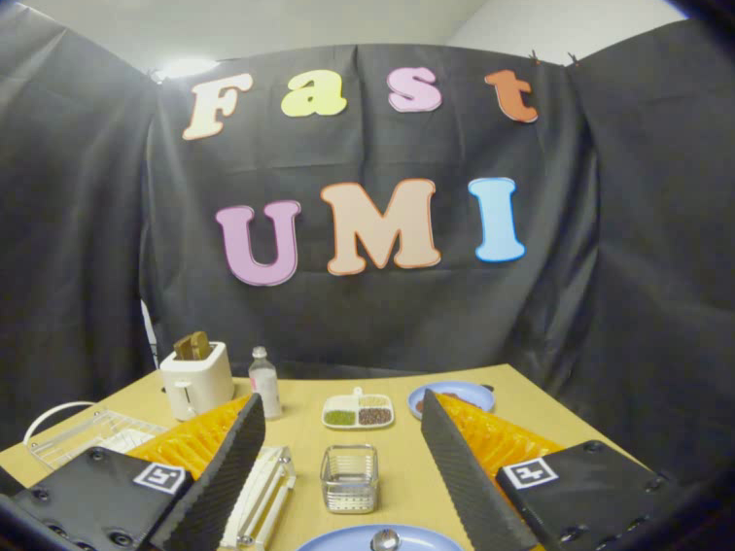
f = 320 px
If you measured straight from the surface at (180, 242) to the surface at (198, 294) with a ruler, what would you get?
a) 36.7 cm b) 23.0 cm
b
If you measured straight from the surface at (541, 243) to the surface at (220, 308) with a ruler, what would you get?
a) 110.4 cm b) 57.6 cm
a
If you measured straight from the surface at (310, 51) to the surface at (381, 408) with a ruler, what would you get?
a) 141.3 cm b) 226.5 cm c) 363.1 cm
a
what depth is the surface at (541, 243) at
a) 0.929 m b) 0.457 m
a
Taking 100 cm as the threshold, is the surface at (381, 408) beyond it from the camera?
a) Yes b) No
b
